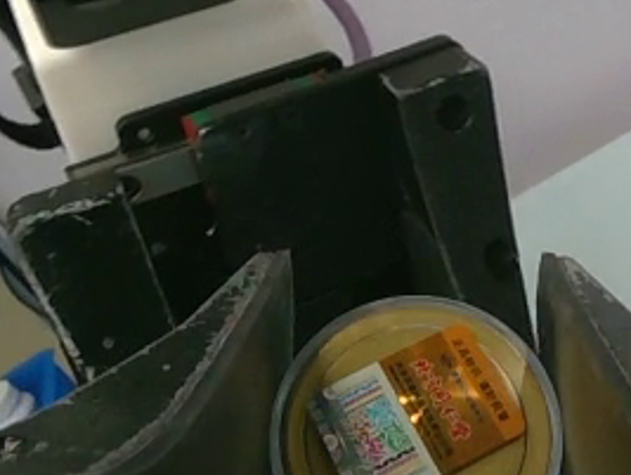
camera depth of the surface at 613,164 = 78.8 centimeters
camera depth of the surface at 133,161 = 19.0 centimeters
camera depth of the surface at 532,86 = 82.2 centimeters
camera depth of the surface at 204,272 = 20.5 centimeters
